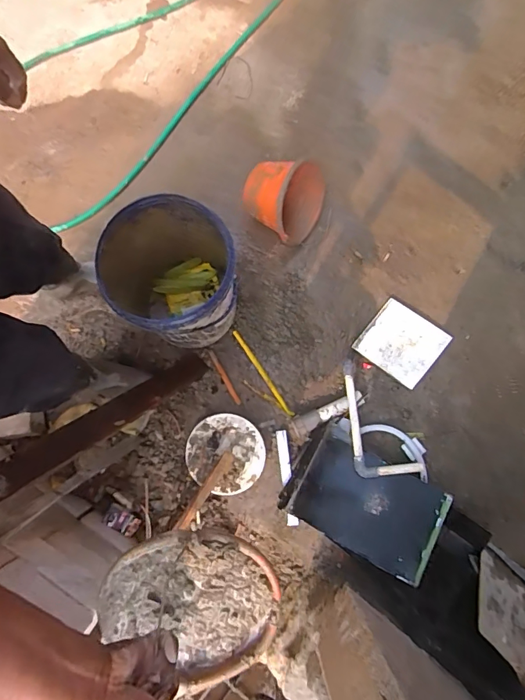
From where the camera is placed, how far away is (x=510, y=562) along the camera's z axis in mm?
1153

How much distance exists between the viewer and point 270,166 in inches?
49.19

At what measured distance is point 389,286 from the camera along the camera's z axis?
139.7 cm

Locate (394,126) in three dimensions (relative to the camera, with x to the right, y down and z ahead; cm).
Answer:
(45.9, -77.7, 151.2)

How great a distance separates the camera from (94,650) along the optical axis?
0.415 metres

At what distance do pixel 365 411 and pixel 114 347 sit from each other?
2.586 ft

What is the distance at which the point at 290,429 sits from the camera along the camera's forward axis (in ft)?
4.323

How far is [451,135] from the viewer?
152.6 cm

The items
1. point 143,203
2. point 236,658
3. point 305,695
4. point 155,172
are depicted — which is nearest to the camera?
point 236,658

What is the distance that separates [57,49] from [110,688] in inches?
72.18

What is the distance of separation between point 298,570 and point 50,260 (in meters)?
1.056

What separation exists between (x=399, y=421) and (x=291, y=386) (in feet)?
1.103

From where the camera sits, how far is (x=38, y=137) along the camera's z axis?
144.0cm

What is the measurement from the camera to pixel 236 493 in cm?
127.4

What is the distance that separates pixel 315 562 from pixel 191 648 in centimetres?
65.7

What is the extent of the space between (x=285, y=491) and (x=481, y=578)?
1.743 ft

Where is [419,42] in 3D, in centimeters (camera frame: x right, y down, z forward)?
(54.9, -107.8, 152.8)

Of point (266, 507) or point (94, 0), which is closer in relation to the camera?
point (266, 507)

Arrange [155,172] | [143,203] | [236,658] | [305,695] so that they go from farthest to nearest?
[155,172] → [305,695] → [143,203] → [236,658]

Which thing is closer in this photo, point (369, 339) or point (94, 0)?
point (369, 339)

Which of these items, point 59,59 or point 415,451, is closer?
point 415,451

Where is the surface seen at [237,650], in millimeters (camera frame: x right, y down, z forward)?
(-37, 448, 650)

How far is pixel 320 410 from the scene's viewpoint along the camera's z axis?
1296mm
